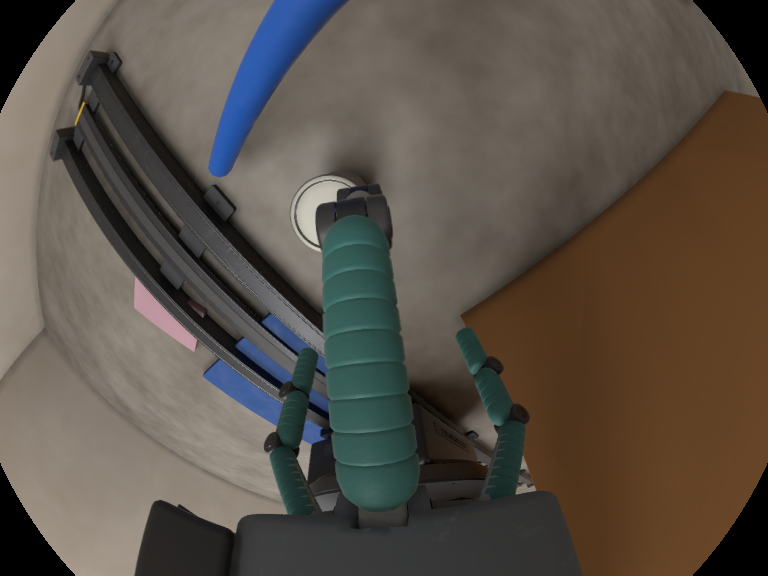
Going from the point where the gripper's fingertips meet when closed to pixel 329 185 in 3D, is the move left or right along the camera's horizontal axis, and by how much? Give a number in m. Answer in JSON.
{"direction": "left", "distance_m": 0.051}

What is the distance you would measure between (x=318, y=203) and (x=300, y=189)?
24mm

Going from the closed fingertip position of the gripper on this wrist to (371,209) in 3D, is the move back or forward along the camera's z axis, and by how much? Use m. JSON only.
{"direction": "back", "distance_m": 0.118}

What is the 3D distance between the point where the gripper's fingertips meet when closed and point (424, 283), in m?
0.264

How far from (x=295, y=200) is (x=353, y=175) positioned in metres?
0.105

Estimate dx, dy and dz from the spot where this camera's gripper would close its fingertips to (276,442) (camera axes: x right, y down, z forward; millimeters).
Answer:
(-59, 75, -58)

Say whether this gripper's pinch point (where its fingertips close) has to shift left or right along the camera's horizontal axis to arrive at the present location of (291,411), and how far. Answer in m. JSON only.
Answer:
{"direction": "left", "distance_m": 0.054}

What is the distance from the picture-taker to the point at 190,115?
0.254m

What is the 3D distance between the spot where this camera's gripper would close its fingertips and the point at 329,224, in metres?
0.122

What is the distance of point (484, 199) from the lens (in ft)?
1.183

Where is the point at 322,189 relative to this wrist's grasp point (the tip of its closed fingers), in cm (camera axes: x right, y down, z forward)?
(-5.8, -11.1, 5.8)

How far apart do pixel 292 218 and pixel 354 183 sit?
73mm

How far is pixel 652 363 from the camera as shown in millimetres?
167

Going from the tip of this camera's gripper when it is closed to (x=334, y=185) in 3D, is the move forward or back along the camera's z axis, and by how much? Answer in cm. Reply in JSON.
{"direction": "forward", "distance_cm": 5.7}

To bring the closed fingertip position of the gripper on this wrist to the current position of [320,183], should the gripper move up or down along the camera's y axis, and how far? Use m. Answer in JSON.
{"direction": "up", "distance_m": 0.116}

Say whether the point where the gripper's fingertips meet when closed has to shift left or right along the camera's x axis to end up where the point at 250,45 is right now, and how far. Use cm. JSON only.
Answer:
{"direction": "left", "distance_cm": 7.8}

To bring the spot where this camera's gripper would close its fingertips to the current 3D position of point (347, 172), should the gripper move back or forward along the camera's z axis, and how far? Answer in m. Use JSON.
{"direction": "forward", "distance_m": 0.136}

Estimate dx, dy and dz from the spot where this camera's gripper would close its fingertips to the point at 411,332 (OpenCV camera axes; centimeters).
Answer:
(5.5, 7.2, 30.5)

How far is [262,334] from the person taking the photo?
1.421 ft

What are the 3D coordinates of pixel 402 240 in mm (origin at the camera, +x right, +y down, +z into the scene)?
(29, -74, 389)
